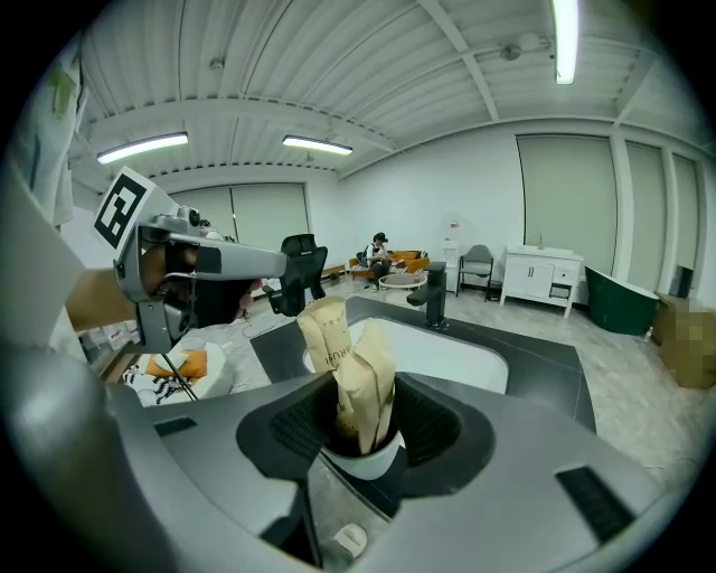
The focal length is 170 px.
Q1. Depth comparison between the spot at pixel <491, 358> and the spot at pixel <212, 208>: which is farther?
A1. the spot at pixel <212, 208>

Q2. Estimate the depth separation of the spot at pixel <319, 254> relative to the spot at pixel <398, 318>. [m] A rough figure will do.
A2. roughly 1.1 m

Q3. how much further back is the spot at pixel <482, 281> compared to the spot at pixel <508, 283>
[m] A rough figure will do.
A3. roughly 0.7 m

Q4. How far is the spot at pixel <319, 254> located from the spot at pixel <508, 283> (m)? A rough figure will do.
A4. roughly 2.6 m

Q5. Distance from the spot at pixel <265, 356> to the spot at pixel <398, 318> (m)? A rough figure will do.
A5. roughly 0.4 m

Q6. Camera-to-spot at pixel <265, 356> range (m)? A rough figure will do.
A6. roughly 0.4 m

